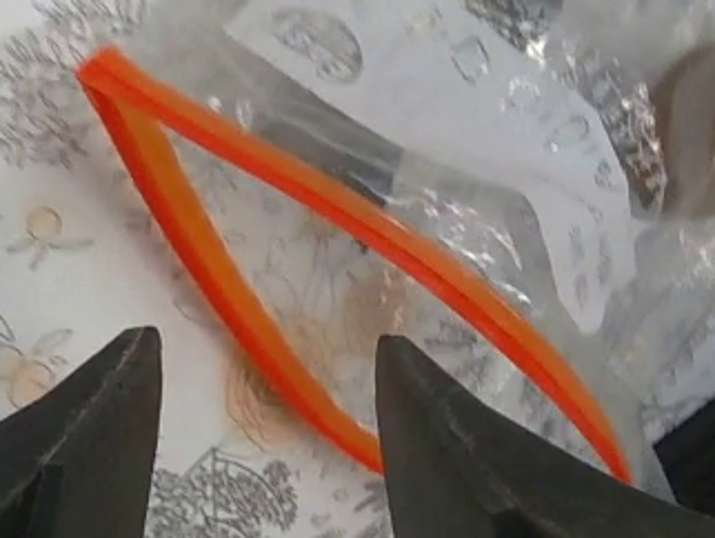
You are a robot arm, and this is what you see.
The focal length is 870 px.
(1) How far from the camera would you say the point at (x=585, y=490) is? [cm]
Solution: approx. 8.4 centimeters
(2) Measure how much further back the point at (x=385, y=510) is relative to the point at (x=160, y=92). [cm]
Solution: approx. 9.8 centimeters
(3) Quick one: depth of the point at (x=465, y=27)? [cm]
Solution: approx. 27.0 centimeters
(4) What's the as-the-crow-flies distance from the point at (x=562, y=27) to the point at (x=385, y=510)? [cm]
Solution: approx. 18.7 centimeters
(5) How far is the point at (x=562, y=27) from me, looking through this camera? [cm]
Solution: approx. 33.2 centimeters
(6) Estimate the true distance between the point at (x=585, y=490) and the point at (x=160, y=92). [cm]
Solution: approx. 14.8 centimeters
